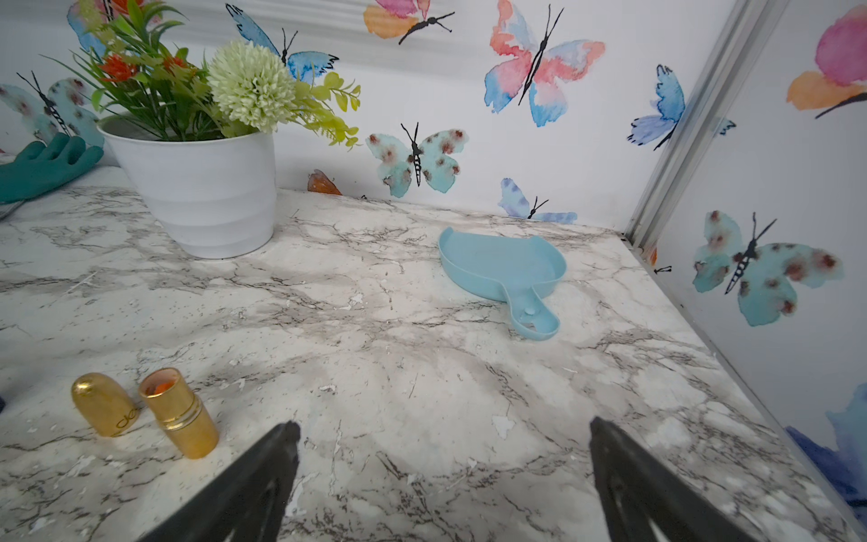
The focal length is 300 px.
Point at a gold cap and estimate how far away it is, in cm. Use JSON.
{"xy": [104, 403], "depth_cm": 17.1}
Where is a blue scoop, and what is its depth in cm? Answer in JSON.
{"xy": [507, 269], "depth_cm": 33.4}
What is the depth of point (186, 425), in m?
0.160
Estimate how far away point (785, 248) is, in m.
0.306
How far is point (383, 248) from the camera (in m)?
0.362
